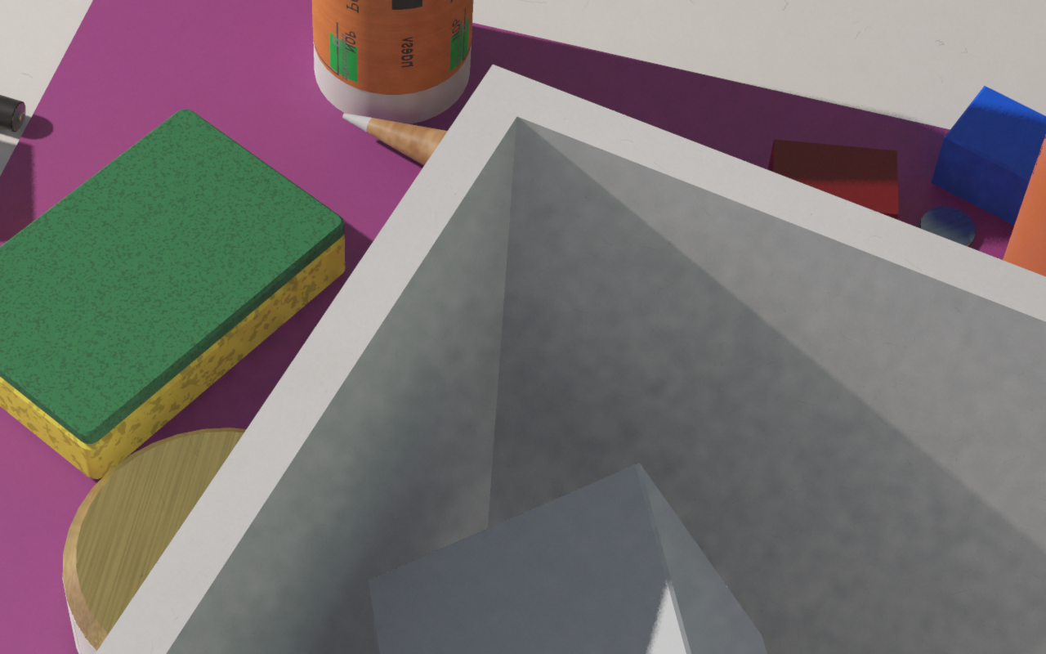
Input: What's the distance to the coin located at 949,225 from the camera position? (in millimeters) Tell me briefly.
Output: About 762 mm.
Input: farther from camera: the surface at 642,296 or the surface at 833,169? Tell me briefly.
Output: That would be the surface at 833,169.
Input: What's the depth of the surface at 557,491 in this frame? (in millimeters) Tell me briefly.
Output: That's 588 mm.
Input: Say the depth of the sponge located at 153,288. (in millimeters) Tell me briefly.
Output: 701 mm from the camera.
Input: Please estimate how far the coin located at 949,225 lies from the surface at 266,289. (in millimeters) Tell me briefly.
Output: Straight line: 224 mm.
